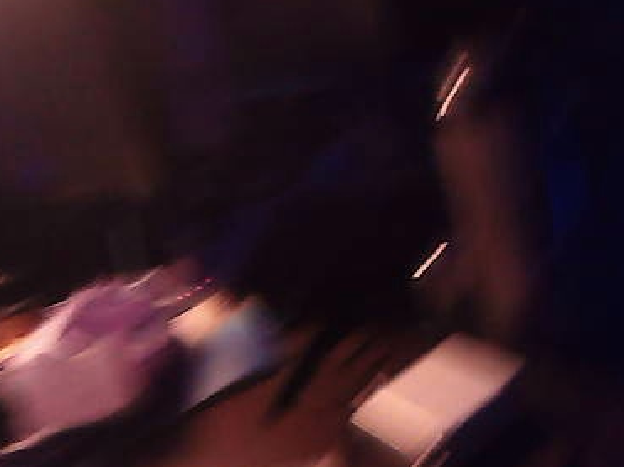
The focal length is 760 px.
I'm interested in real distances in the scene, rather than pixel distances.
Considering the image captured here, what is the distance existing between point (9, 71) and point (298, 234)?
1.188ft

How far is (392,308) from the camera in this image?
665mm

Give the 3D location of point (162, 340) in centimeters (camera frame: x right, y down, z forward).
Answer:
(-12.5, 9.0, 65.2)

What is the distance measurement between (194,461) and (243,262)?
0.997 feet

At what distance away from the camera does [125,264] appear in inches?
32.05

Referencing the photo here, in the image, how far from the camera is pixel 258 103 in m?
1.075

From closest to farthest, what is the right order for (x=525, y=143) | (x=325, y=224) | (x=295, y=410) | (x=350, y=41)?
(x=525, y=143) → (x=295, y=410) → (x=325, y=224) → (x=350, y=41)

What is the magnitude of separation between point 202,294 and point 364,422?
0.332 m

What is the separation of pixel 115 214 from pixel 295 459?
411 millimetres

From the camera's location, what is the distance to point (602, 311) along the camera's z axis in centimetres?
51.7

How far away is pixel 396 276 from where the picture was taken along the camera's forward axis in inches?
27.25

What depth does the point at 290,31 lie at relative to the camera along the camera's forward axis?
105.1 cm

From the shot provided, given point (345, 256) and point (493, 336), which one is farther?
point (345, 256)

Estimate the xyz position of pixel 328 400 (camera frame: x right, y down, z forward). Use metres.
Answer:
(0.012, 0.126, 0.571)

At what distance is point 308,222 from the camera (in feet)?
2.800

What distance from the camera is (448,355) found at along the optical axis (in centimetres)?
52.4

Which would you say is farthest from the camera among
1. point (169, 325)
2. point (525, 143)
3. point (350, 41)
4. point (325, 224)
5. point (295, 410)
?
point (350, 41)

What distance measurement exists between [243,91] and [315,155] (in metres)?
0.161

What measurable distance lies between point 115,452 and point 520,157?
374 mm

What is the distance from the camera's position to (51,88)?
0.880 metres

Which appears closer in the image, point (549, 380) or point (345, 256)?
point (549, 380)

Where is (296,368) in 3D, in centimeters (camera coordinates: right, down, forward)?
(-1.3, 11.1, 62.5)

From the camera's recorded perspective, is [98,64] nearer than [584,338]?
No
